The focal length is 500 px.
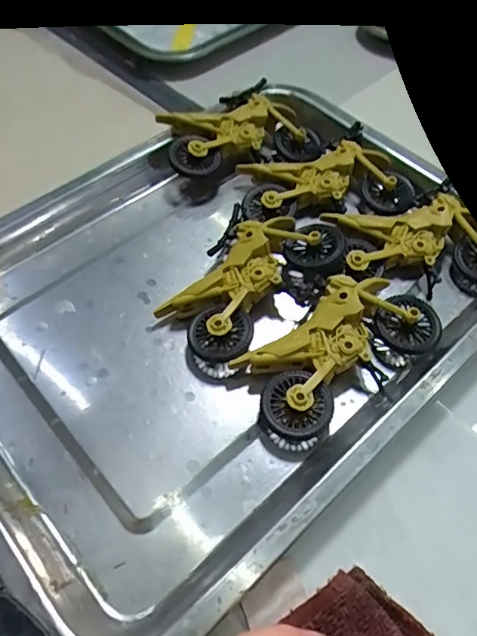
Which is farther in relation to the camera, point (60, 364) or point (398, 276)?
point (398, 276)

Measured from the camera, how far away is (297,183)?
355mm

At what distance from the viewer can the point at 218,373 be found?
289 millimetres

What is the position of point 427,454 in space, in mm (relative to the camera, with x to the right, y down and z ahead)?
(100, 72, 267)

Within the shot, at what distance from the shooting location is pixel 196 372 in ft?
0.946

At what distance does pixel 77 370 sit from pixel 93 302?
0.049m

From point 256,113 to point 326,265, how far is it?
0.497 feet

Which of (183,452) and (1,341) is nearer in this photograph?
(183,452)

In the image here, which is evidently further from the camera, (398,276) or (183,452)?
(398,276)

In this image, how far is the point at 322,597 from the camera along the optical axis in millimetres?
216

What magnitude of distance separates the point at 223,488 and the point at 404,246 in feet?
0.613

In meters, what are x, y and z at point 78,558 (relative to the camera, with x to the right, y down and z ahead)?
(-0.075, 0.112, 0.234)

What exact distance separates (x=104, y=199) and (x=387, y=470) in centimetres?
25.2

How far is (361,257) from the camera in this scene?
0.316 m

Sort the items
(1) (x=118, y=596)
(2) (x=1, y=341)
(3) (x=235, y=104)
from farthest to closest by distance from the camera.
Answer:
(3) (x=235, y=104), (2) (x=1, y=341), (1) (x=118, y=596)

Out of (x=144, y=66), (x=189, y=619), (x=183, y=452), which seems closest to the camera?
(x=189, y=619)

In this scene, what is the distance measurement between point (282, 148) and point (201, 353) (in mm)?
185

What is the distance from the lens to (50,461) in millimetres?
260

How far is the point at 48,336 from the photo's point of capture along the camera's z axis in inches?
11.74

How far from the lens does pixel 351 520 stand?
249 mm

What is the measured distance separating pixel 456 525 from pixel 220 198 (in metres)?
0.259

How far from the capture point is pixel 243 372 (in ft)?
0.953

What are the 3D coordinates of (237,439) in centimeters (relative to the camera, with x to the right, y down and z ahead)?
(-0.1, 6.5, 27.0)
